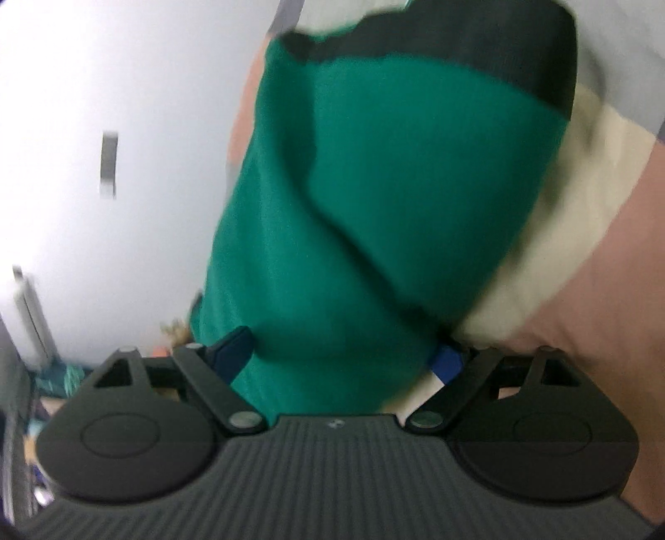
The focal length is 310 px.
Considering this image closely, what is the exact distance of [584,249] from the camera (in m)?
0.088

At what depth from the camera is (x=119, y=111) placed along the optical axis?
1.147 meters

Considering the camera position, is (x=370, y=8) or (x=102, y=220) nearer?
(x=370, y=8)

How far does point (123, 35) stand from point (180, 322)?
75.07 inches

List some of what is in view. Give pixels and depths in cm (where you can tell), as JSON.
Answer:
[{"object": "black band", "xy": [478, 42]}, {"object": "green garment", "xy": [374, 208]}, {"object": "white wall", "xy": [125, 83], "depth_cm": 108.1}, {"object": "bedspread", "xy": [603, 249]}]

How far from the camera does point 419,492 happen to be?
0.120ft

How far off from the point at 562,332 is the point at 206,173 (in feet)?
5.625

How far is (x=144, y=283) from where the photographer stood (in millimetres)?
1728

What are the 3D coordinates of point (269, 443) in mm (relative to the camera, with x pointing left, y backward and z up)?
(12, -49, -36)

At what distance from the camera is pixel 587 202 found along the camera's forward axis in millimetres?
87

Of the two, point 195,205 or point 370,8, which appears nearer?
point 370,8

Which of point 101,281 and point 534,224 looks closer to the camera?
point 534,224

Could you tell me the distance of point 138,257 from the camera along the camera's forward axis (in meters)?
1.621

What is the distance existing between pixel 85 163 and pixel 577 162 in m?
1.878

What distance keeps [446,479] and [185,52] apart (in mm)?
1669

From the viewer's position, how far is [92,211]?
4.428 feet

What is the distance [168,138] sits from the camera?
4.414 ft

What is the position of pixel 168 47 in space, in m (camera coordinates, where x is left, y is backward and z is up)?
(0.810, -1.074, 1.004)
